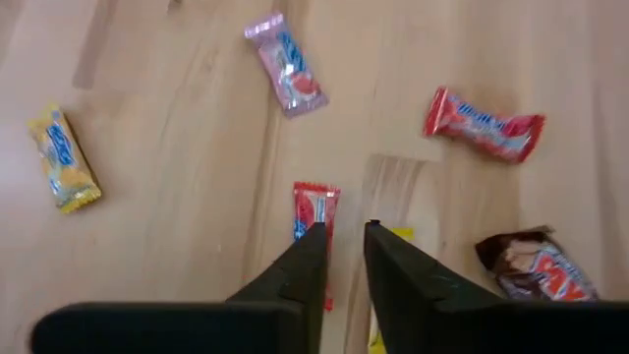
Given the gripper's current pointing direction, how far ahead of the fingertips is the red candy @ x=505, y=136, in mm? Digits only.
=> 70
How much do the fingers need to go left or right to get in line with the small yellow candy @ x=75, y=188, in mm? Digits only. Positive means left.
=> +141
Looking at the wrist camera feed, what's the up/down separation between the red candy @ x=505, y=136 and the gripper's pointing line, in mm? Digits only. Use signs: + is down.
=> -20
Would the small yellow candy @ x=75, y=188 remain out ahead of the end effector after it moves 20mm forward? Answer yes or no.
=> yes
